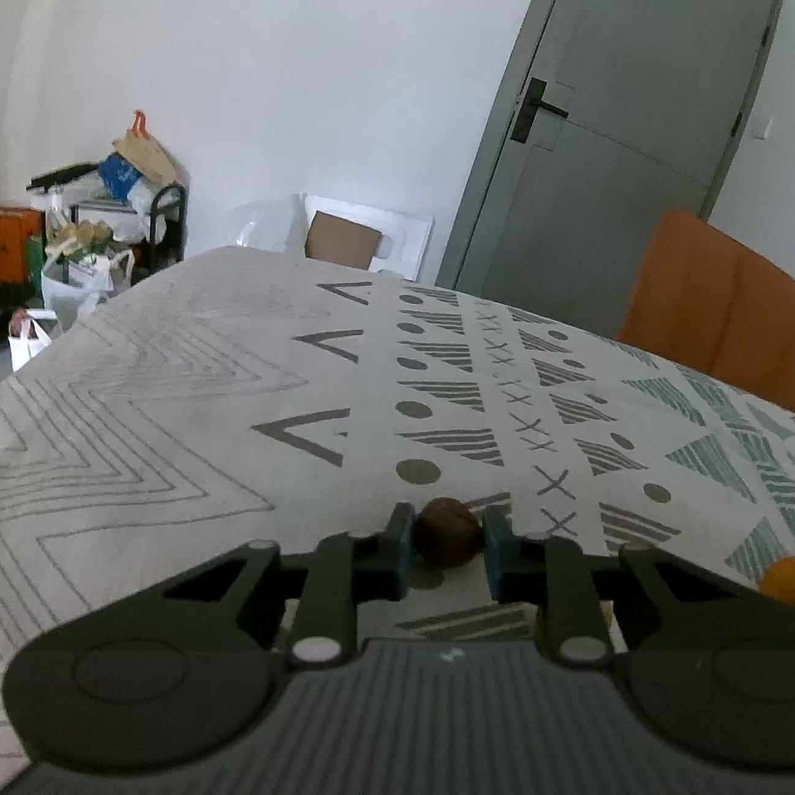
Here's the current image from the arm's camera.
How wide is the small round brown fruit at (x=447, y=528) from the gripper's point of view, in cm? around 2.1 cm
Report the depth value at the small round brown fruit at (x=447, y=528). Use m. around 0.134 m
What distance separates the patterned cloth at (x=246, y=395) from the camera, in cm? around 20.6 cm
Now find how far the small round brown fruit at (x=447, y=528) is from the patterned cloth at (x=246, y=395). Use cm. around 12.9 cm
